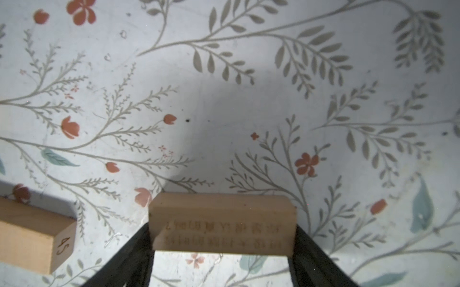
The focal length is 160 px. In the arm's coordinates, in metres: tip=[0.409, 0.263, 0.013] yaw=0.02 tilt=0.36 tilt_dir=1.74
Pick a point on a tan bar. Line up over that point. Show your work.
Tan bar: at (219, 223)
Spot straight below the gripper: (220, 231)
Offset right in the image ≈ 0.001 m
Offset up in the image ≈ 0.013 m
Image right, in the arm's axes = (cos(yaw), sin(yaw)) = (cos(0.02), sin(0.02)) = (1.000, 0.020)
Image up, in the arm's axes = (-sin(yaw), cos(yaw)) = (-0.020, 1.000)
Move = offset right * image right + offset up * image up = 0.001 * (1.000, 0.020) + 0.013 * (-0.020, 1.000) = (0.001, 0.013) m
Goal = tip + move = (0.409, 0.263) + (0.001, 0.013) = (0.410, 0.276) m
Distance to move = sqrt(0.001^2 + 0.013^2) = 0.013 m
Lined up before moving (within 0.02 m)? 0.013 < 0.02, so yes
